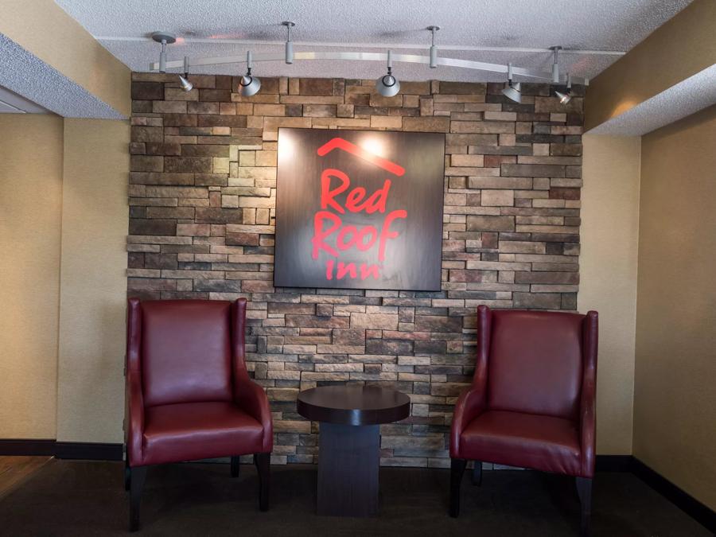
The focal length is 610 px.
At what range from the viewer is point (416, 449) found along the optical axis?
3.86 meters

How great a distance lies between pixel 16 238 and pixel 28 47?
71.9 inches

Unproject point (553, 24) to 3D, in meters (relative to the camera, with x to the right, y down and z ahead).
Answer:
(0.95, -1.19, 2.98)

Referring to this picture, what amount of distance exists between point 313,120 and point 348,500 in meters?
2.24

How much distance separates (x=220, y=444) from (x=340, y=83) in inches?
89.2

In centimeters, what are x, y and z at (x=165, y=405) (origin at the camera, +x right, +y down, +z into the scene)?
(-107, 76, 339)

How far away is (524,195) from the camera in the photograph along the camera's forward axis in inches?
152

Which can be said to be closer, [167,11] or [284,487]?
[167,11]

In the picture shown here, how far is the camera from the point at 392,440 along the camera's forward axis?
3.86 metres

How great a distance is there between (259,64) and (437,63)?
120 centimetres

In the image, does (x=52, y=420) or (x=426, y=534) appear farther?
(x=52, y=420)

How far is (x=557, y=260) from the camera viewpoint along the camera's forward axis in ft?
12.7

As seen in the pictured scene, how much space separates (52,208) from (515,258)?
303cm

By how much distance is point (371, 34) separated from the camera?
10.5ft

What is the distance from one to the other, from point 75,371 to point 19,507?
935 millimetres

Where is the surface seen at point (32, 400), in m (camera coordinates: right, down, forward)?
(-2.15, 0.87, 4.04)

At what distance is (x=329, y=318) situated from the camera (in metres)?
3.87

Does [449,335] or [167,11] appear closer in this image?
[167,11]

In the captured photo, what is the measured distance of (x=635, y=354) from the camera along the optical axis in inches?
153

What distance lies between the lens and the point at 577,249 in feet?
12.7

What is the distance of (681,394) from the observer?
336 centimetres
